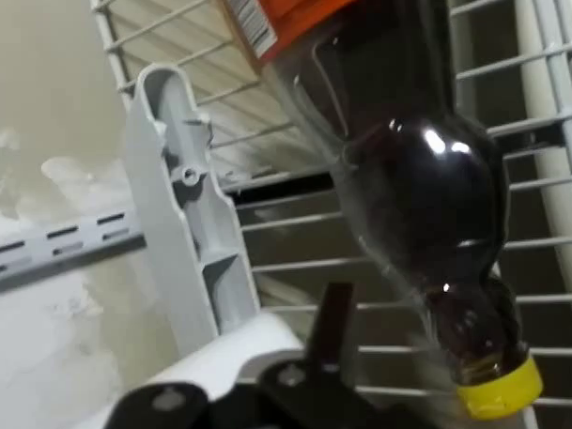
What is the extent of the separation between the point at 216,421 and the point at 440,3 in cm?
18.8

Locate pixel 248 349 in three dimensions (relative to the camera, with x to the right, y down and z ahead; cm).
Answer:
(-1.7, 6.6, 34.6)

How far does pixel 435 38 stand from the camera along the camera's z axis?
0.814 feet

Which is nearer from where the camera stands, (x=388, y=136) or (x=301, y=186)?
(x=388, y=136)

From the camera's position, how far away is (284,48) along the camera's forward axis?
26.3 centimetres

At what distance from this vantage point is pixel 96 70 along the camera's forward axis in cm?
47.0

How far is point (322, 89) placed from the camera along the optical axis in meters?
0.263

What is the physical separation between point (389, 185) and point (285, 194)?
13.1 centimetres

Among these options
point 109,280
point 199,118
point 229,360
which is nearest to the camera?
point 229,360

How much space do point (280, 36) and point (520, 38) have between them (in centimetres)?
9.2

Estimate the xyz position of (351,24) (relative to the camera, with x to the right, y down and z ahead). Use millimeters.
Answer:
(24, -67, 245)

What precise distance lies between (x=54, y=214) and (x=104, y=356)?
9.1 cm

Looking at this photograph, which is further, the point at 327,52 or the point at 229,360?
the point at 229,360

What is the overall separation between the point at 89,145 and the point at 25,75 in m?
0.053

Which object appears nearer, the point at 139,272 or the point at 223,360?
the point at 223,360

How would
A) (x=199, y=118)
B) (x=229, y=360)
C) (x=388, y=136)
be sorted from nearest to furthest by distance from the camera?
(x=388, y=136), (x=229, y=360), (x=199, y=118)

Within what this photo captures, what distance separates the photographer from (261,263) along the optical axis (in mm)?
407

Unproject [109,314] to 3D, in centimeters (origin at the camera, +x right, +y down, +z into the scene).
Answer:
(-10.6, 6.2, 45.4)

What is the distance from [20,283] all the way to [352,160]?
0.813 ft

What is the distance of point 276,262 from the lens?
396 mm

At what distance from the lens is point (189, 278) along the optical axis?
402mm

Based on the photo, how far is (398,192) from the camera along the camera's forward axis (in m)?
0.256

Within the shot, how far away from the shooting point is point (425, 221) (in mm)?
254
